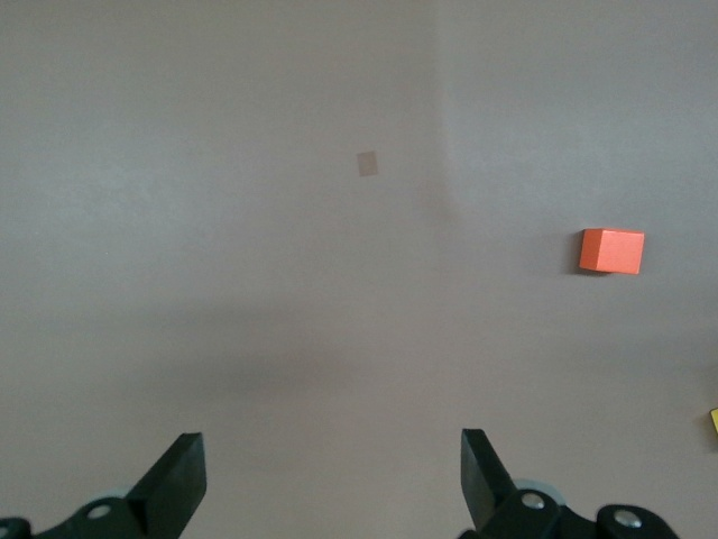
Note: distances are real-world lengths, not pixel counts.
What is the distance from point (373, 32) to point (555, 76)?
9.07 inches

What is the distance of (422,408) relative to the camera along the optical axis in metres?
0.580

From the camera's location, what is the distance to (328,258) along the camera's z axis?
56.7cm

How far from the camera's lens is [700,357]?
1.808 feet

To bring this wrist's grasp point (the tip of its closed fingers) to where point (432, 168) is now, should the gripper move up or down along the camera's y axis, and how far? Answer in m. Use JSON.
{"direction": "up", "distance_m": 0.195}

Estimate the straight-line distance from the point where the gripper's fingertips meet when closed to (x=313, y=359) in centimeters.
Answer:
42.5

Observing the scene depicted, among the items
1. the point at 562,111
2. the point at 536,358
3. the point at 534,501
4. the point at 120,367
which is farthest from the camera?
the point at 120,367

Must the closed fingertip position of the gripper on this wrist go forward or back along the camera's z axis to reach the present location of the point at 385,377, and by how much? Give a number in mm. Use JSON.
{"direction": "forward", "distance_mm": 415}

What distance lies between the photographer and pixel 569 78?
1.723 feet

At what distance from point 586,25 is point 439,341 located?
426mm

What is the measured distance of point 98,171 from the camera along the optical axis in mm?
573

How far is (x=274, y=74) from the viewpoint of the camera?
0.546m

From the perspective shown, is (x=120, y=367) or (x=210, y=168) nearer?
(x=210, y=168)

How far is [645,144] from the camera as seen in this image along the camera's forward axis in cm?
52.8

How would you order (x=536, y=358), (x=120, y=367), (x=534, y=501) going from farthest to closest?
(x=120, y=367) → (x=536, y=358) → (x=534, y=501)

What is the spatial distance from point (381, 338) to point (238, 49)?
1.349 feet

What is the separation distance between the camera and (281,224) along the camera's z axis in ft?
1.856

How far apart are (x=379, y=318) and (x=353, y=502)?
26.3cm

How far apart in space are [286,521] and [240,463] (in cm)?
10.6

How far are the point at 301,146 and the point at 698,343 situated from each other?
22.24 inches

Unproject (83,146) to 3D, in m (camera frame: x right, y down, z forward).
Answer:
(-0.370, -0.169, 0.571)

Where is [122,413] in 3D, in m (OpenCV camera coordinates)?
(-0.338, 0.196, 0.608)

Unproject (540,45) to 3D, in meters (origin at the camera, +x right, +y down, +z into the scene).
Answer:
(0.215, -0.278, 0.523)

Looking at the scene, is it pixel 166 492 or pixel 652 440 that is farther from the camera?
pixel 652 440

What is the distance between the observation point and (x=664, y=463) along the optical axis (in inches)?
22.37

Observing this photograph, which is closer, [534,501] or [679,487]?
[534,501]

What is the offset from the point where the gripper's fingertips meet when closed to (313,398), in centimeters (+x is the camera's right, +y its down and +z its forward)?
(-5.6, 10.5, 42.4)
